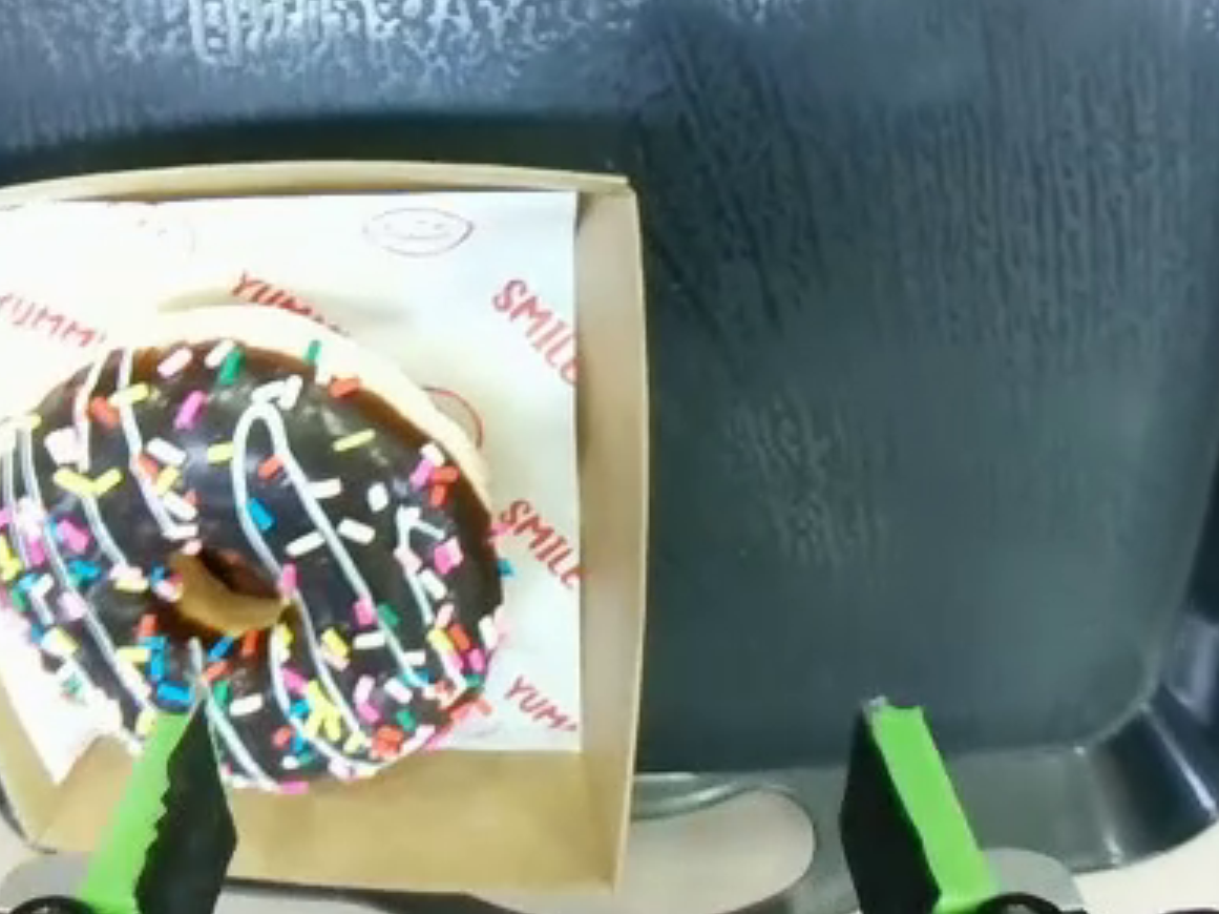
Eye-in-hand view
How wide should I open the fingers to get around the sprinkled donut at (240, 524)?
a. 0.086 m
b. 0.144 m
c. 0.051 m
a

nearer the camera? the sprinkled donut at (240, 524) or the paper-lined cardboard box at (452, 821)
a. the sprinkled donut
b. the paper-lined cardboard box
a

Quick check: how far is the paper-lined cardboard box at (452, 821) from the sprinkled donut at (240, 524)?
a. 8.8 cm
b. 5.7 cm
a

